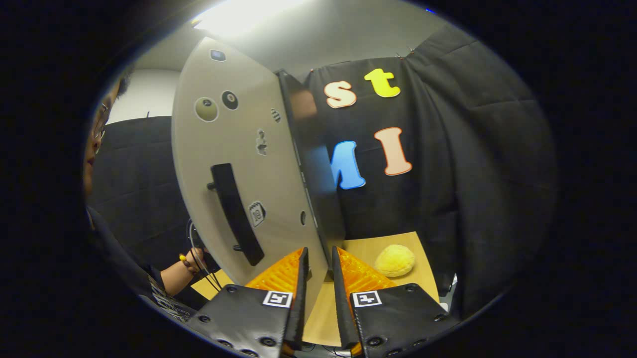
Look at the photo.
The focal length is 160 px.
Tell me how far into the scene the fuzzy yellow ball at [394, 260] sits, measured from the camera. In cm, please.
about 45.9 centimeters
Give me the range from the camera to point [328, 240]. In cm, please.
about 52.3 centimeters
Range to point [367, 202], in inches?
about 36.4 inches
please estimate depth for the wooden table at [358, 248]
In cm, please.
about 78.6 centimeters
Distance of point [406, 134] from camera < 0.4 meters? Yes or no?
no
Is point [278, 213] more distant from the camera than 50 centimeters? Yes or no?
no
